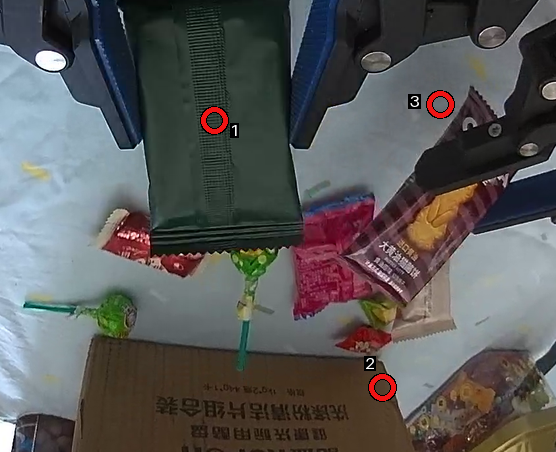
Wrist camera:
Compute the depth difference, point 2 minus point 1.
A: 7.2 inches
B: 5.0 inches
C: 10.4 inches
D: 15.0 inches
A
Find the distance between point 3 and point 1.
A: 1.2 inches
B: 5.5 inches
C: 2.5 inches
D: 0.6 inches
B
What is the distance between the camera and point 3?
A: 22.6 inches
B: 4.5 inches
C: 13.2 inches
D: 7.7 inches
D
